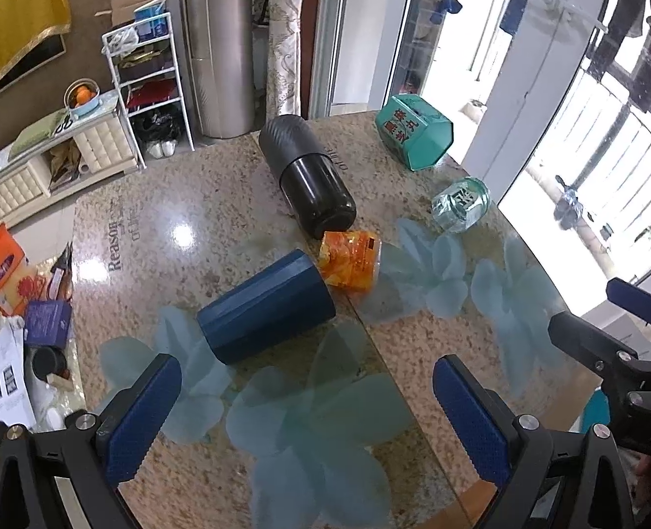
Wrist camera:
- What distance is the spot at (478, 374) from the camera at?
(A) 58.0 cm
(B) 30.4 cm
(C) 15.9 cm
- (B) 30.4 cm
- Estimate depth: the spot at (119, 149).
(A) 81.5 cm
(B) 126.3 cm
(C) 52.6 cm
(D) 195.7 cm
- (B) 126.3 cm
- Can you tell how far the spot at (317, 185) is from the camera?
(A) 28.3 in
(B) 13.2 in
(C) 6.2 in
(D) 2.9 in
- (B) 13.2 in
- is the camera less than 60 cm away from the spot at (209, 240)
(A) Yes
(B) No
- (A) Yes
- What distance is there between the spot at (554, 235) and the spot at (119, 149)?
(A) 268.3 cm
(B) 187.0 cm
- (A) 268.3 cm
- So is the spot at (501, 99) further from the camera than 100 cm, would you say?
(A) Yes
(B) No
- (B) No
